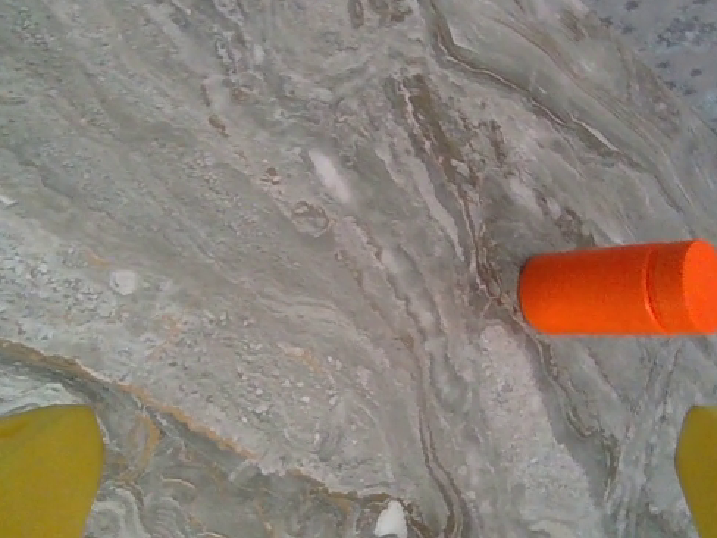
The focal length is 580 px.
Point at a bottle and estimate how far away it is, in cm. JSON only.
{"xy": [623, 288], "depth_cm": 31.7}
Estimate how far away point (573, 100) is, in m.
0.451
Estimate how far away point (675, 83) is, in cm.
58.3
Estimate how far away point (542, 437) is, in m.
0.371
